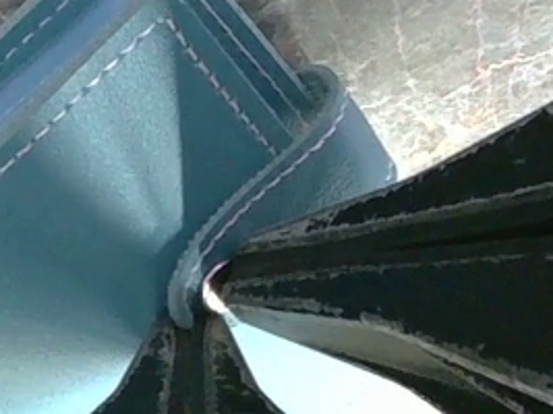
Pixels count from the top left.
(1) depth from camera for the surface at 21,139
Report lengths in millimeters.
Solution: 112 millimeters
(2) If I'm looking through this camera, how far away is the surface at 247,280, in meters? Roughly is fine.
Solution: 0.13 meters
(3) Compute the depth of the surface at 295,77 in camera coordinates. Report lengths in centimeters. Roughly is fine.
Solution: 14 centimeters
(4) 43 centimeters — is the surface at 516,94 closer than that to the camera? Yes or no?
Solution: Yes
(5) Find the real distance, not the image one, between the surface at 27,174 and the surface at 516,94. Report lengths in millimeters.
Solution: 102 millimeters
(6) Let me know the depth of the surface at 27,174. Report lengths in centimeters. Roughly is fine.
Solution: 12 centimeters
